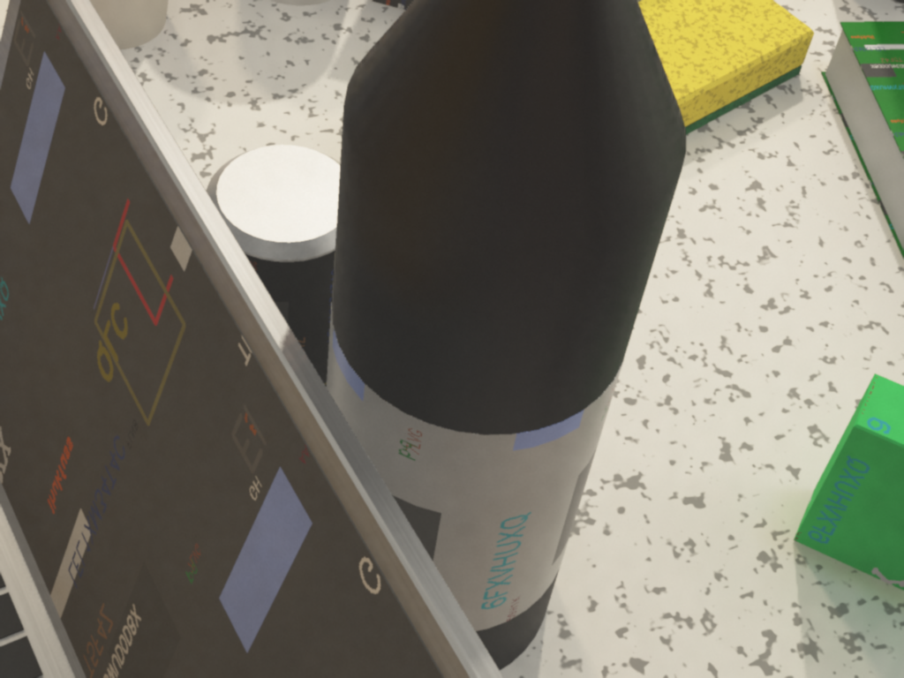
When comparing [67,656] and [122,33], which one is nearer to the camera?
[67,656]

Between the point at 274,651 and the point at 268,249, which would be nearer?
the point at 274,651

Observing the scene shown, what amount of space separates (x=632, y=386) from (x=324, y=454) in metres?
0.28

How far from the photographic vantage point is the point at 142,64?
0.72 meters

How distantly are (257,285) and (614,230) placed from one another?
0.318 feet

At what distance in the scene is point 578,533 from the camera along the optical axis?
1.889ft

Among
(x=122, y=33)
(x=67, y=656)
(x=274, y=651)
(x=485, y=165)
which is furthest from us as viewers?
(x=122, y=33)

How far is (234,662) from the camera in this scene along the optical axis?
0.41 m

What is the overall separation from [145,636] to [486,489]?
117 millimetres

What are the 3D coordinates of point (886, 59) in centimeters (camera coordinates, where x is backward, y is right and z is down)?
(-72.8, 21.4, -13.7)

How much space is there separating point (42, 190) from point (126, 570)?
126 millimetres

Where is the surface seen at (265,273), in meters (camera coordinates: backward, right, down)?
(-0.482, -0.061, -0.021)

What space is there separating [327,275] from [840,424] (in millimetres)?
251

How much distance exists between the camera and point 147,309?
42.9 cm

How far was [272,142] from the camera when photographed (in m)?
0.70

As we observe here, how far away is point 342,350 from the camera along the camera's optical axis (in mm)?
422

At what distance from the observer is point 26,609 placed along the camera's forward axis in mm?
519

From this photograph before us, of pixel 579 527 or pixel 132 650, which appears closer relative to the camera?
pixel 132 650

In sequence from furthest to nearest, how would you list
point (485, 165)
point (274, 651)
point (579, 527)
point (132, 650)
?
point (579, 527)
point (132, 650)
point (274, 651)
point (485, 165)

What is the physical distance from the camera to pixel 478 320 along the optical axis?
1.222ft

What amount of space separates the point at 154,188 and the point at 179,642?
0.13 meters

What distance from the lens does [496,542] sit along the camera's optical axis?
1.495ft

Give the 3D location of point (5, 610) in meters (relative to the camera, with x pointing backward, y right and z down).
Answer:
(-0.516, -0.156, 0.095)
